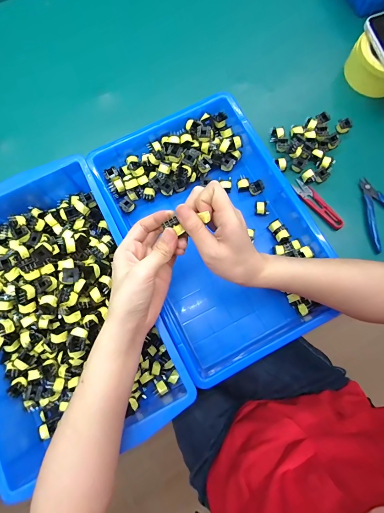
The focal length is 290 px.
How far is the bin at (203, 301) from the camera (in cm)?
43.1
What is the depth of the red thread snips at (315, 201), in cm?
47.6
